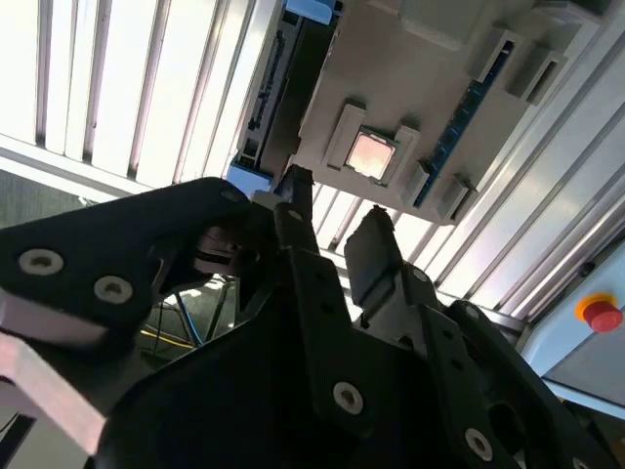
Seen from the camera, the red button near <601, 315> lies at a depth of 35.6 centimeters.
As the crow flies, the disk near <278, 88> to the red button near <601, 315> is 37.1 centimeters.
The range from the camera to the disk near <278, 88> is 16.0 centimeters.
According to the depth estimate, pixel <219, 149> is 33.8 centimeters from the camera.
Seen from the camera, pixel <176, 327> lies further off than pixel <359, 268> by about 144.2 centimeters.
